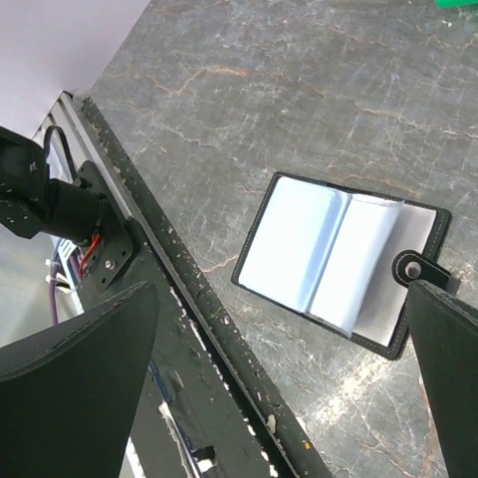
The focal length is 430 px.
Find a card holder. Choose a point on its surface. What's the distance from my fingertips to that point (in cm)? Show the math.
Where the fingertips would meet: pixel (282, 290), depth ~ 14.9 cm
Card holder: pixel (342, 243), depth ~ 31.1 cm
Forward = object depth - fingertip depth = 31.1 - 14.9 = 16.2 cm
Right of the fingertips ~ 4.2 cm
Down from the fingertips ~ -1.5 cm
Straight-line distance = sqrt(forward**2 + right**2 + down**2) = sqrt(16.2**2 + 4.2**2 + (-1.5)**2) = 16.8 cm
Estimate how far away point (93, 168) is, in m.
0.559
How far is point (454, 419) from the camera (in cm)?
10.9
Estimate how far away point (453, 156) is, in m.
0.290
